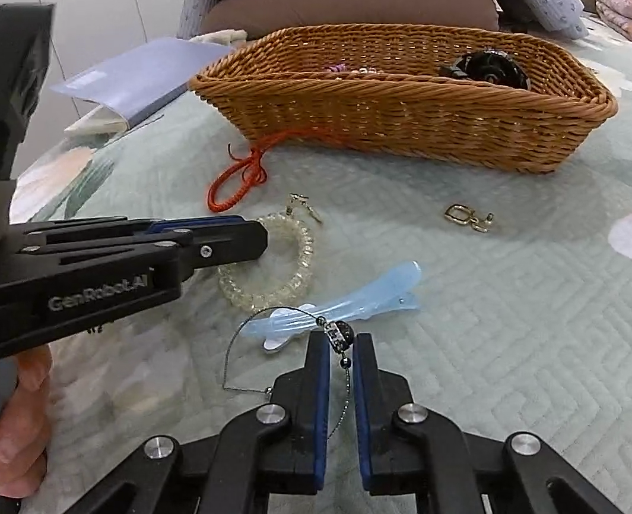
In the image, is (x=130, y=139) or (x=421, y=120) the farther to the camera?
(x=130, y=139)

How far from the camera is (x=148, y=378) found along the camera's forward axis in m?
0.146

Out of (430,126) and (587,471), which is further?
(430,126)

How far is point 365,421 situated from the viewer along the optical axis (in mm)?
81

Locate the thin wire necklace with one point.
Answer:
(247, 330)

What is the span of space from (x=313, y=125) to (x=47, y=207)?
0.271m

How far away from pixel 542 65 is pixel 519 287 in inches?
9.74

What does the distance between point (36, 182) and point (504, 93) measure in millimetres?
479

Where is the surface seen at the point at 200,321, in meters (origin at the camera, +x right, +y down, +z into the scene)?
(-0.055, 0.030, 0.166)

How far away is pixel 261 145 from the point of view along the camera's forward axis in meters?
0.245

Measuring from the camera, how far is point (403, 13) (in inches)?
20.97

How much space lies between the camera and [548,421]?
0.103 m

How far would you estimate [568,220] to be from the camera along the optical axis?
171mm

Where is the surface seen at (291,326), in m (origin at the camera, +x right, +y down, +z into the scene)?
(-0.010, 0.029, 0.149)

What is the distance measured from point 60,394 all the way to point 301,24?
0.701m

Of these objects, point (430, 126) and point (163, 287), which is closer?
point (163, 287)

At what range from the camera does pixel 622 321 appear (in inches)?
4.75

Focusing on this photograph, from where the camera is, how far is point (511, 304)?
0.465 ft
